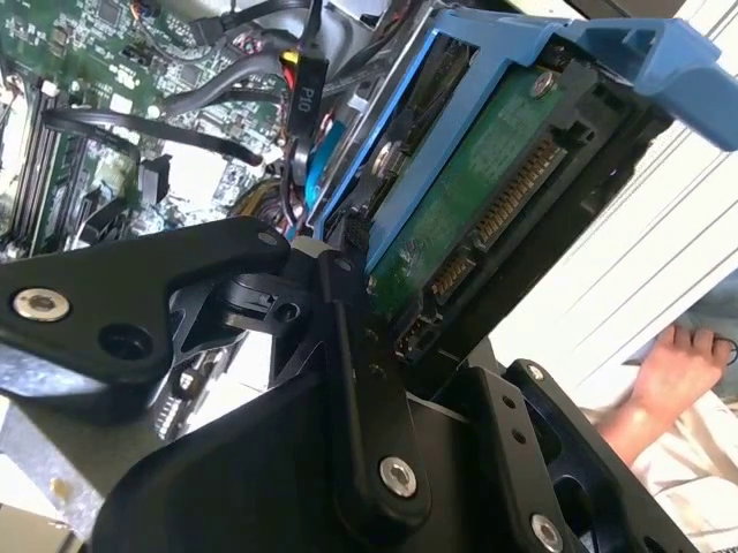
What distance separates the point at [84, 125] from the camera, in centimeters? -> Roughly 20.4 centimeters.
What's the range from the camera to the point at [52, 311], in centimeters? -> That's 6.3 centimeters.
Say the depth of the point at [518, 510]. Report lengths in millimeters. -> It's about 69 millimeters away.
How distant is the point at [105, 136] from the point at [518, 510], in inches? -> Estimated: 8.4 inches.
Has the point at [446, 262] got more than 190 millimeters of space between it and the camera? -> No
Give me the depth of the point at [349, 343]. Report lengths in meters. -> Roughly 0.085 meters from the viewpoint.
